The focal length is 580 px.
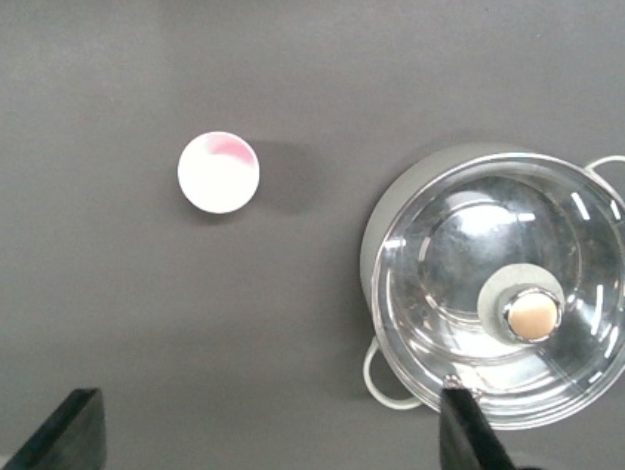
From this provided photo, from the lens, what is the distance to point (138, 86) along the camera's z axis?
0.601m

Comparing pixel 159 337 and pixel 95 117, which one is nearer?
pixel 95 117

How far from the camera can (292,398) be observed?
66.6 centimetres

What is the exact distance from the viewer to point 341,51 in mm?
591

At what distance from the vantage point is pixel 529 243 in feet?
1.901

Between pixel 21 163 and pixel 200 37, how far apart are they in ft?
0.795

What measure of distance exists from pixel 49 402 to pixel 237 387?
22.4 cm

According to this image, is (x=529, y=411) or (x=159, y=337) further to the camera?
(x=159, y=337)

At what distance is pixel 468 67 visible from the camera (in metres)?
0.592

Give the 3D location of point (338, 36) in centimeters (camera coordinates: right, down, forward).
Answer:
(2.7, -20.7, 58.8)

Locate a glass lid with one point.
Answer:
(508, 285)

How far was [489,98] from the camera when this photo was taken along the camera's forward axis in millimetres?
598

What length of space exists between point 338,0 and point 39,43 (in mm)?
322

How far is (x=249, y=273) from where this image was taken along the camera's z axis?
0.638 meters

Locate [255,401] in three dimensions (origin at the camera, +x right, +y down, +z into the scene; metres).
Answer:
(-0.066, 0.190, 0.667)

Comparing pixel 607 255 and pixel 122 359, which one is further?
pixel 122 359

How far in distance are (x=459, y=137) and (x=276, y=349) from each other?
12.15 inches

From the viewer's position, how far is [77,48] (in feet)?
1.949
